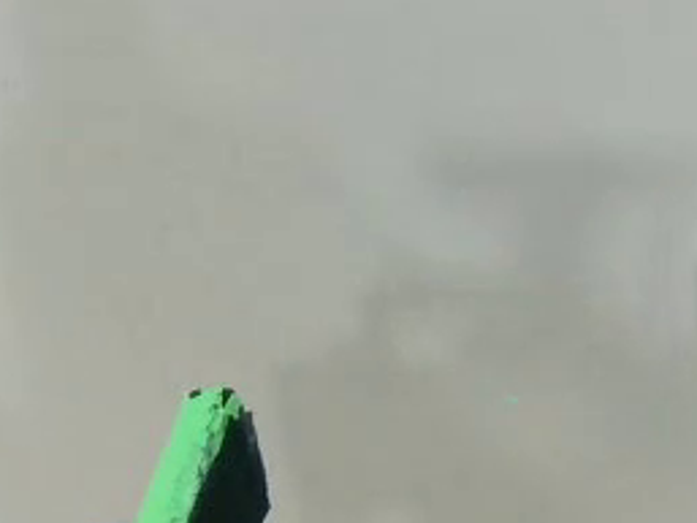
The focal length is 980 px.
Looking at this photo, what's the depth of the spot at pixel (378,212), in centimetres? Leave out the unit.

28.7

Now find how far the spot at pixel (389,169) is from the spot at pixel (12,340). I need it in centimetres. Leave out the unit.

13.7

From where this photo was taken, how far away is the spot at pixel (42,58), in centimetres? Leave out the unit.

30.6

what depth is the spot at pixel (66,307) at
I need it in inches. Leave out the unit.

12.1

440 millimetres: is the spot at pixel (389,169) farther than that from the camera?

Nope.

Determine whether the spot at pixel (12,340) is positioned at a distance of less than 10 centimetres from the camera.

Nope.

